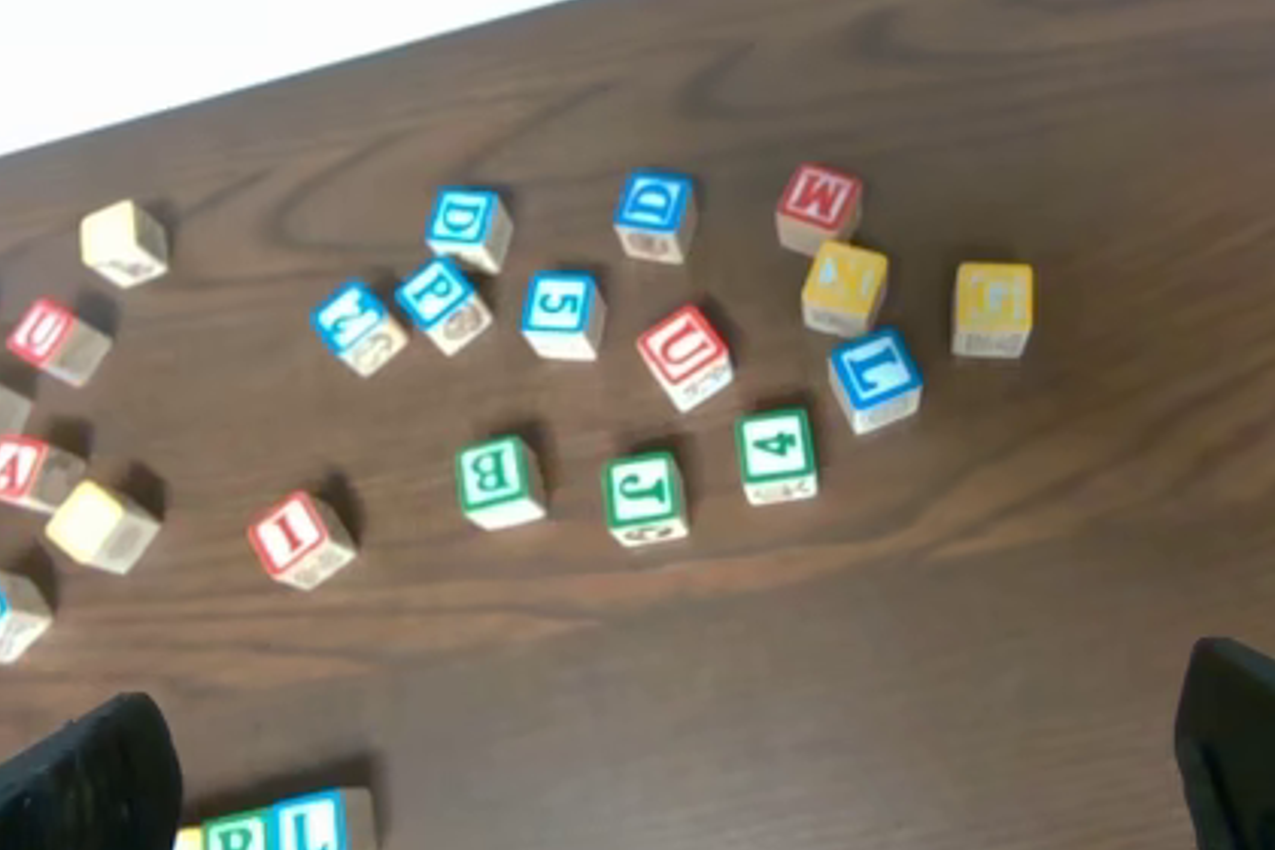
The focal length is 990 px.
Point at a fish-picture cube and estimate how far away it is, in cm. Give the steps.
Location: (435, 295)
Edge pixels: (417, 270), (469, 340)
Apparent size = sqrt((469 - 417)**2 + (340 - 270)**2) = 87 px
True size ~ 4.2 cm
Distance from the camera = focal length * true size / apparent size = 990 * 4.2 / 87 = 47.8 cm
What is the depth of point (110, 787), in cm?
8.5
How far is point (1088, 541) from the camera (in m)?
0.40
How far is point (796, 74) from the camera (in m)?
0.51
